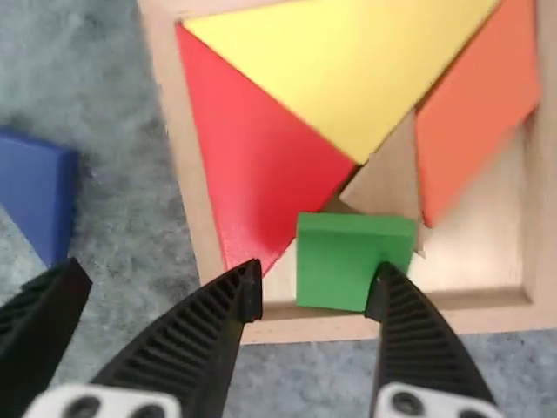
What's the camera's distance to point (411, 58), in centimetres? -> Around 11.2 centimetres.
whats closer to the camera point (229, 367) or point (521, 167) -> That's point (229, 367).
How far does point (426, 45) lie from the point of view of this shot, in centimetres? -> Looks like 11.1 centimetres.
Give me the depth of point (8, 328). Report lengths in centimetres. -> 8.7 centimetres from the camera.
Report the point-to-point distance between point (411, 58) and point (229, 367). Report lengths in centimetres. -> About 9.8 centimetres apart.
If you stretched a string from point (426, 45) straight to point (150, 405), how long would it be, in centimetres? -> I'd say 11.1 centimetres.
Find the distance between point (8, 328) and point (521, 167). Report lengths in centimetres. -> Somewhere around 14.7 centimetres.
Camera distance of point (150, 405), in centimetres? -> The camera is 7.1 centimetres from point (150, 405).
